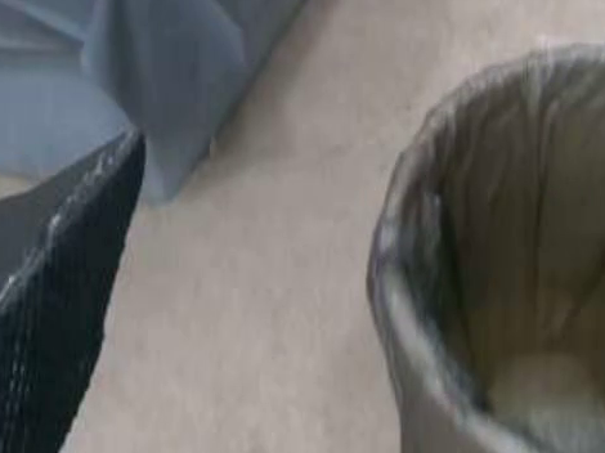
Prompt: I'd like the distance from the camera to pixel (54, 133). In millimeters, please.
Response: Close to 841 mm.

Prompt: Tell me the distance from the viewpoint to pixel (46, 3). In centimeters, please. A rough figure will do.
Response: Roughly 69 cm.

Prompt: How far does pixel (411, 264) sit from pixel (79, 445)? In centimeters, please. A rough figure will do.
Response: Around 44 cm.

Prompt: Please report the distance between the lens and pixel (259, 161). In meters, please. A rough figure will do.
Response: I'd say 0.85 m.

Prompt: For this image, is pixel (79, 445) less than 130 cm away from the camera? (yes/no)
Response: Yes

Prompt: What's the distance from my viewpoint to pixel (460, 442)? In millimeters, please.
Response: 264 mm from the camera.

